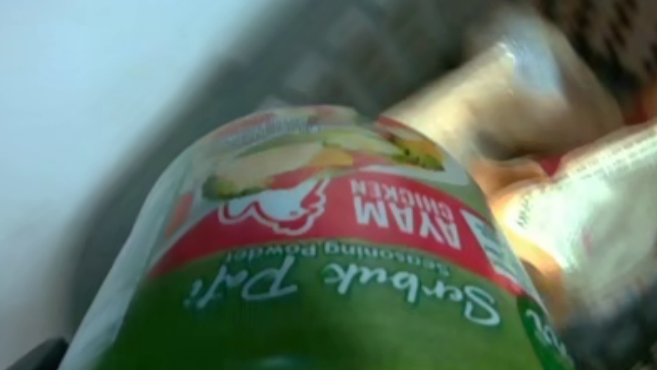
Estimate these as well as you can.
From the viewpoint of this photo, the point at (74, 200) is 19.4 in away.
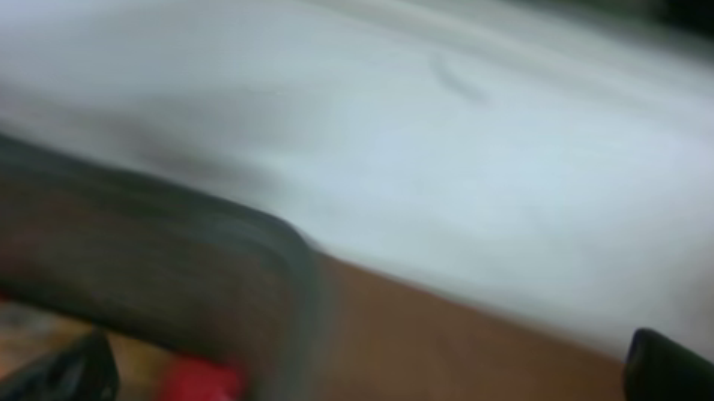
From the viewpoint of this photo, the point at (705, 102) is 15.9 in away.
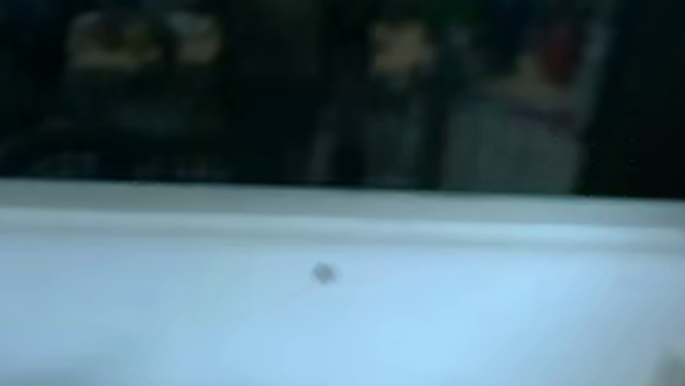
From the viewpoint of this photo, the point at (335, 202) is 24.6 in away.
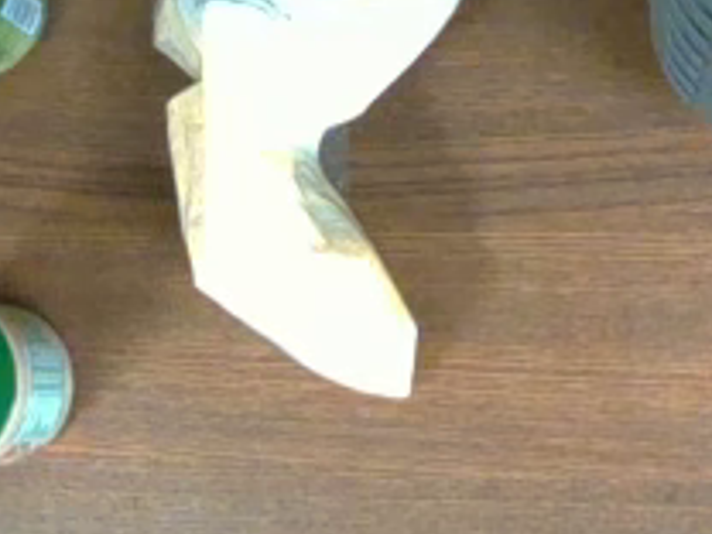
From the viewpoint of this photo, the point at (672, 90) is 17.5 in away.
